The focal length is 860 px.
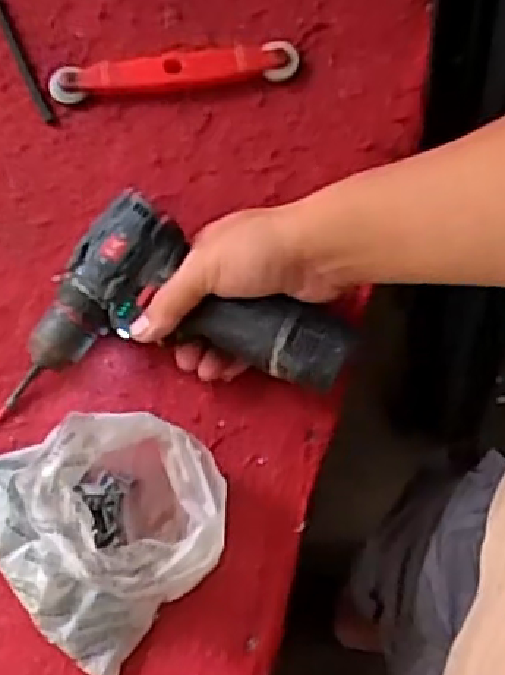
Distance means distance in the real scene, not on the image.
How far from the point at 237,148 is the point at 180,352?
7.72 inches

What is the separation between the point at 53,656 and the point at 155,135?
16.62 inches

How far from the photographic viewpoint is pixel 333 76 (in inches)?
29.53

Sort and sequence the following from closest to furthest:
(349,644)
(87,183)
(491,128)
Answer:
(491,128) → (87,183) → (349,644)

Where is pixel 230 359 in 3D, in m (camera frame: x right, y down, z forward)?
(-0.016, 0.017, 0.621)

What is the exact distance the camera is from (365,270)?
56.0 cm

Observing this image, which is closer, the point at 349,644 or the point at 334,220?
the point at 334,220

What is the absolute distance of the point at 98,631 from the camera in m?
0.546

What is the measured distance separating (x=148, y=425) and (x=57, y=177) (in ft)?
0.778

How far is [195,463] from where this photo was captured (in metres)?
0.566

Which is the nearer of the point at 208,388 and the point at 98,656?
the point at 98,656

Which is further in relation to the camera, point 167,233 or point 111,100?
point 111,100

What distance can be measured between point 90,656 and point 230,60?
0.488m

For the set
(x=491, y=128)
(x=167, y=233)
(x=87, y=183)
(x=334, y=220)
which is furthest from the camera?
(x=87, y=183)

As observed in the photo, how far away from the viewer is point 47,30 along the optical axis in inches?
29.37

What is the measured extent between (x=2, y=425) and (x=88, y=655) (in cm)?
18.0

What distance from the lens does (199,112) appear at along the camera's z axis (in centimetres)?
73.1

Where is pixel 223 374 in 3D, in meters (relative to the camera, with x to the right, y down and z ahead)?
(-0.022, 0.028, 0.628)

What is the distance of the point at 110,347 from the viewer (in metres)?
0.629

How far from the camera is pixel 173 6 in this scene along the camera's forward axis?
30.31 inches

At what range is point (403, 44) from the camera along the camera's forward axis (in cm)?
76.7

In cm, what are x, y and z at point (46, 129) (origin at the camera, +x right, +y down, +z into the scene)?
(-16.8, -16.6, 71.1)

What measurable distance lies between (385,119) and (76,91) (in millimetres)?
252
